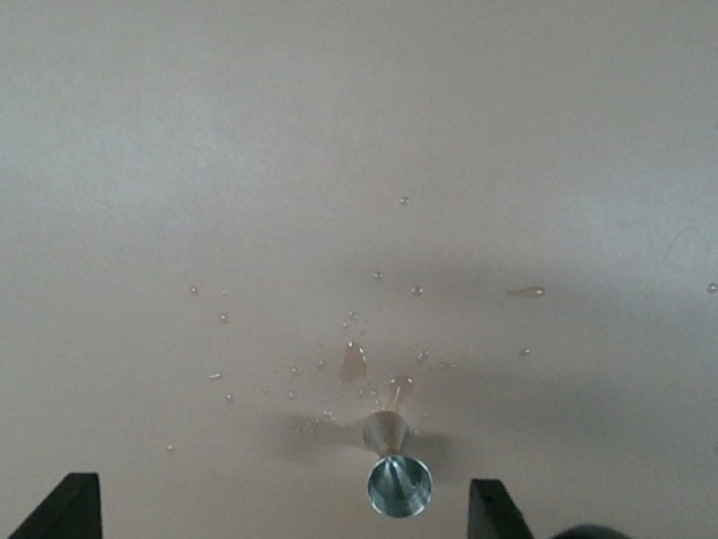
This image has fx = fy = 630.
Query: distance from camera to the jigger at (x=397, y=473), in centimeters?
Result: 47.3 cm
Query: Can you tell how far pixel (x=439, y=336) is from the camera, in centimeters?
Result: 56.4 cm
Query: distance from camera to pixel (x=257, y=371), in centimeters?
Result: 55.9 cm
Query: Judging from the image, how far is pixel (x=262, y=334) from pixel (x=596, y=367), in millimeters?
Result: 301 mm
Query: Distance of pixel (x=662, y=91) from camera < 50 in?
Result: yes
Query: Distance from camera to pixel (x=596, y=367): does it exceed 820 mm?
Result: no
